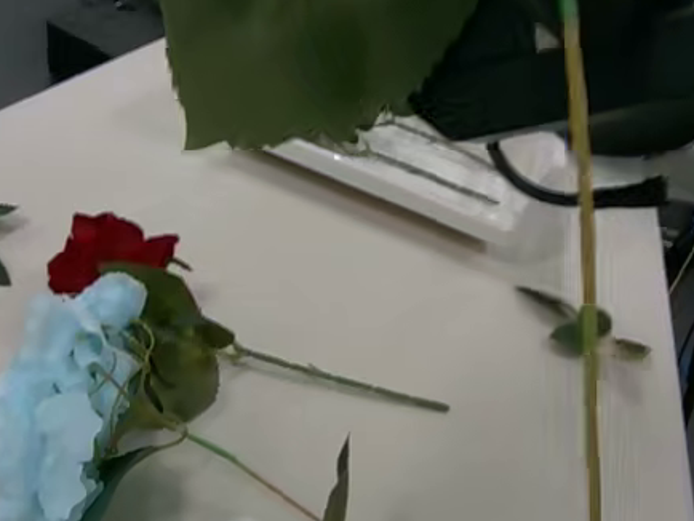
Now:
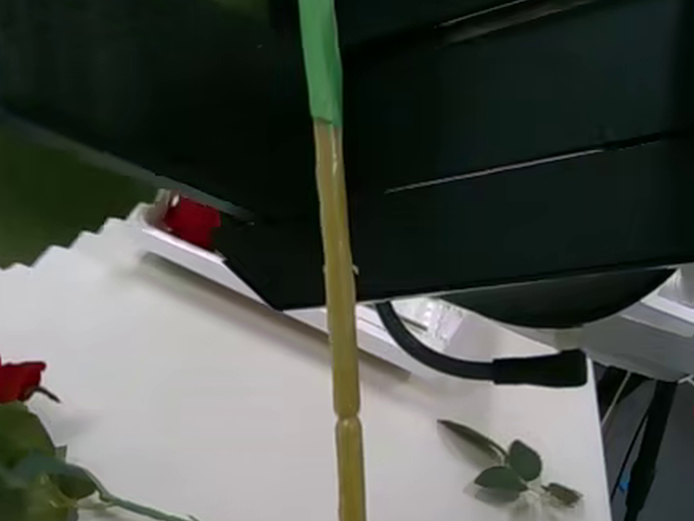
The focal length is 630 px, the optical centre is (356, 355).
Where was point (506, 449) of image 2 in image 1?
[577, 310]
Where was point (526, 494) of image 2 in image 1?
[598, 348]
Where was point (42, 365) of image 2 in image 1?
[176, 238]
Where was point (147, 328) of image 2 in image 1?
[246, 210]
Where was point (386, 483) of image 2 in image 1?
[470, 339]
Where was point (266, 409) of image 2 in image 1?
[359, 278]
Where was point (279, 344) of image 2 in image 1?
[363, 221]
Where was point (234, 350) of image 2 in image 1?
[324, 228]
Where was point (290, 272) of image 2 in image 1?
[468, 95]
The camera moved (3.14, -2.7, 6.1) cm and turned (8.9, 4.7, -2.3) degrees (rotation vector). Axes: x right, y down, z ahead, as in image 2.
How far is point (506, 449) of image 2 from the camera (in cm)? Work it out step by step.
In image 1: (577, 310)
Lens distortion: small
Without the rotation = (577, 310) rotated by (-8.9, -4.7, 2.3) degrees = (520, 416)
Disparity in y = 416 - 449 = -33 px
Pixels from centre = 416 - 355 = 61 px
Depth = (focal length · move down - pixels from centre · move ahead) / disparity = (630 · (-2.7) - 61 · 6.1) / (-33) = (-1701 - 372.1) / (-33) = -2073.1 / (-33) = 62.8 cm
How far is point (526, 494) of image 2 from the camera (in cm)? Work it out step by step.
In image 1: (598, 348)
Lens distortion: small
Without the rotation = (598, 348) rotated by (-8.9, -4.7, 2.3) degrees = (541, 454)
Disparity in y = 454 - 494 = -40 px
Pixels from centre = 454 - 355 = 99 px
Depth = (focal length · move down - pixels from centre · move ahead) / disparity = (630 · (-2.7) - 99 · 6.1) / (-40) = (-1701 - 603.9) / (-40) = -2304.9 / (-40) = 57.6 cm
